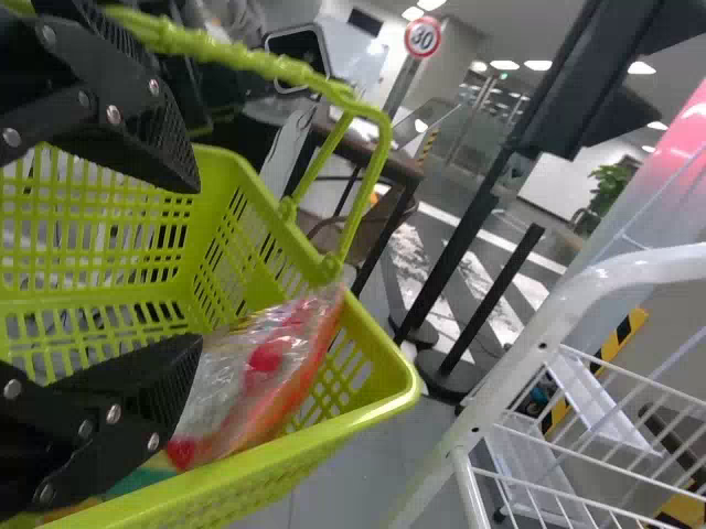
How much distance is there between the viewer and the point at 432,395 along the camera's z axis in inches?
81.59

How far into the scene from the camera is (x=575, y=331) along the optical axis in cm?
210.5

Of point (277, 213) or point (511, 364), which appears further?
point (277, 213)

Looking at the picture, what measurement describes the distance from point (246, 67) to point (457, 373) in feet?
7.184

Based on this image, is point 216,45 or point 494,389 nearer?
point 216,45

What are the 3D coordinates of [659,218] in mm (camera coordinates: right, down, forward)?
(1233, -178, 1764)

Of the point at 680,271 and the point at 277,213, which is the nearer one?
the point at 680,271

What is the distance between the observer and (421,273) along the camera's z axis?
3324mm

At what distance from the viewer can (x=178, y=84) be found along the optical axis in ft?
0.896

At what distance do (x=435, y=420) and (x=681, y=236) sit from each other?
1242mm

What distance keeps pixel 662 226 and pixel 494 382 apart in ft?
6.144

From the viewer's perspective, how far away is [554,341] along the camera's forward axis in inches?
10.18

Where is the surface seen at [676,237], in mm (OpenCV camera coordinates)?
(1252, -96, 1691)

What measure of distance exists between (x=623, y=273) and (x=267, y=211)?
30.4cm

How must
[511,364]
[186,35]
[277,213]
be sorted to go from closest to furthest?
1. [186,35]
2. [511,364]
3. [277,213]

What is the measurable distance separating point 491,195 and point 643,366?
3.007 feet

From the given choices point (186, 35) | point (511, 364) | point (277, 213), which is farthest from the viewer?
point (277, 213)

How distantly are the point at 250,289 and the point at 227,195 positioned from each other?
114 mm

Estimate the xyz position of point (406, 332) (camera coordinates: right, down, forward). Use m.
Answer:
(0.254, 0.369, 2.278)

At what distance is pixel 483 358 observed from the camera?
2552mm

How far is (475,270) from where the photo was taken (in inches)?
156.66

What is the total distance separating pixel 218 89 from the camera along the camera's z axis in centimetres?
31.5

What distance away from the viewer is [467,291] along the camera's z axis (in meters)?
3.393
